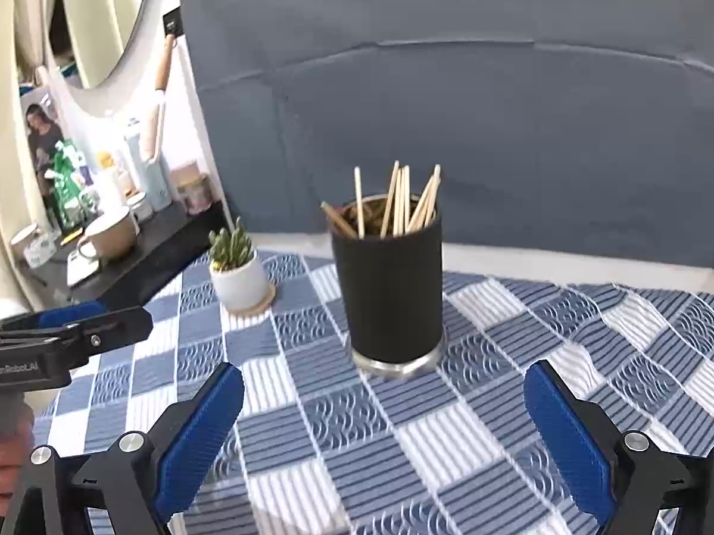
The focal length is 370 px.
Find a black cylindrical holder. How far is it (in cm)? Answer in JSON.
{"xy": [391, 278], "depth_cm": 32.2}
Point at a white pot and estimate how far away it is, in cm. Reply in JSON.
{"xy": [242, 286], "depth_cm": 46.9}
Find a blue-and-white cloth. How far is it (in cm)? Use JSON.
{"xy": [358, 509], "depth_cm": 25.7}
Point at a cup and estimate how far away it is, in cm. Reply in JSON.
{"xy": [110, 235], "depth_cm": 53.2}
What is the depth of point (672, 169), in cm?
37.9
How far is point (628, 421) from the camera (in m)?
0.277
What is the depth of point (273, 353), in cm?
42.7
